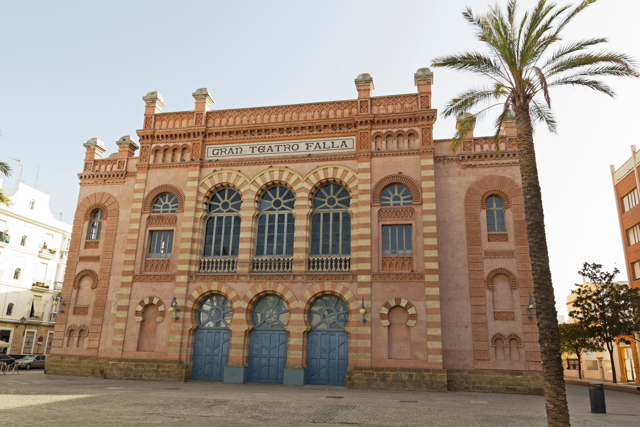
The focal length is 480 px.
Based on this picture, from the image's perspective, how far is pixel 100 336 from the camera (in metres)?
24.5

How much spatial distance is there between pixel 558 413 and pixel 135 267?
20315 millimetres

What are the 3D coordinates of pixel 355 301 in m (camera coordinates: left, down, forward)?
(-1.63, 4.04, 21.94)

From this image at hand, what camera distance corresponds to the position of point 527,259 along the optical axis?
22.1 m

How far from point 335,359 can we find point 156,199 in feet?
42.1

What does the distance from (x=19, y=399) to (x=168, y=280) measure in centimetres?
961

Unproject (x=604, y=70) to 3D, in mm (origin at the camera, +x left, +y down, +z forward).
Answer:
(-8948, -4493, 14961)

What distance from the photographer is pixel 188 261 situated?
23.8 m

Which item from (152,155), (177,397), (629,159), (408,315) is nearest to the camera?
(177,397)

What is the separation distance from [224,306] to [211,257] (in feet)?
8.41

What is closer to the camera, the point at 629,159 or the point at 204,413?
the point at 204,413

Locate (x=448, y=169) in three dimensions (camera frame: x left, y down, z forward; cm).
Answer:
(-650, -223, 2412)

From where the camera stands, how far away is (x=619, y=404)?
18312mm

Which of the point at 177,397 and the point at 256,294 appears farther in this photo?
the point at 256,294

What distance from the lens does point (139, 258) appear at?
974 inches

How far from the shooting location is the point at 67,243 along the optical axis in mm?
48344

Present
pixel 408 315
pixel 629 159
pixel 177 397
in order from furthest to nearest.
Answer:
1. pixel 629 159
2. pixel 408 315
3. pixel 177 397

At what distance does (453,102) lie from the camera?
1691 cm

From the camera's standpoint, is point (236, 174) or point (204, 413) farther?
point (236, 174)

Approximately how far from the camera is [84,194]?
2756cm

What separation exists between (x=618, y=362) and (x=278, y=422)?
41802 millimetres

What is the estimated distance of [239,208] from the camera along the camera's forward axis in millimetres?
25016

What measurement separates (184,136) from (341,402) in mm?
16885
